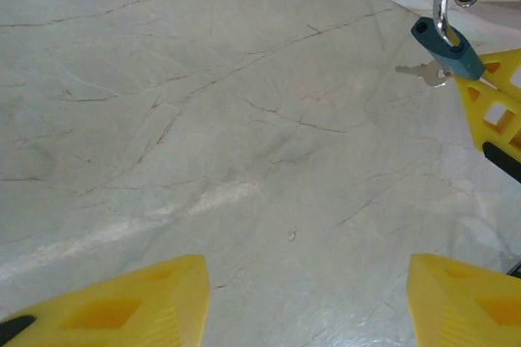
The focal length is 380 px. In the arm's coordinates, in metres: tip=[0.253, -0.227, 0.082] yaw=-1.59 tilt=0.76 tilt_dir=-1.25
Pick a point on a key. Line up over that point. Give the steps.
Key: at (424, 74)
Where the gripper would land: (187, 197)
Gap right in the picture ≈ 0.147 m
Gap up in the picture ≈ 0.037 m
Picture right, in the arm's axes = (cos(yaw), sin(yaw)) = (cos(-1.59), sin(-1.59)) = (-0.019, -1.000)
Picture up, in the arm's axes = (-sin(yaw), cos(yaw)) = (1.000, -0.019)
Move = gap right * picture right + gap up * picture up = 0.147 * (-0.019, -1.000) + 0.037 * (1.000, -0.019) = (0.034, -0.148) m
Target = tip + move = (0.253, -0.227) + (0.034, -0.148) = (0.287, -0.375) m
Distance to move = sqrt(0.034^2 + (-0.148)^2) = 0.152 m
Lined up before the move (within 0.02 m)? 0.152 >= 0.02, so no
